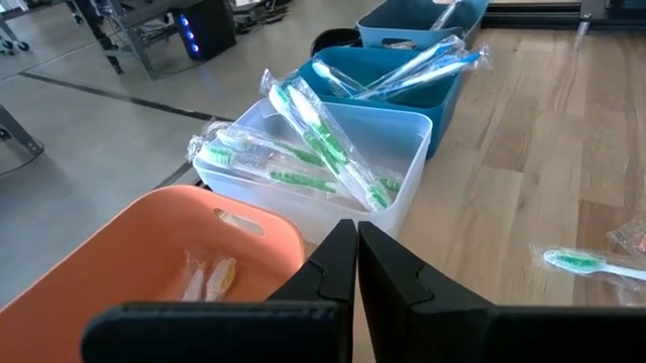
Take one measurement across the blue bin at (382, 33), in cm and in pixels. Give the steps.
Physical size ≈ 16.8 cm
Opposite edges: (358, 25), (479, 25)
Size in the image = 479 - 358 = 121 px
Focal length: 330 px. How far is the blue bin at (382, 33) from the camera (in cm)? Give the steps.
Depth = focal length * physical size / size in the image = 330 * 16.8 / 121 = 45.8 cm
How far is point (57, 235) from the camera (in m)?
1.744
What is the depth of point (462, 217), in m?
0.282
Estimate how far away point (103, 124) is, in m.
2.676
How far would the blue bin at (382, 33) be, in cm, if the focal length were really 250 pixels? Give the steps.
Depth = focal length * physical size / size in the image = 250 * 16.8 / 121 = 34.7 cm
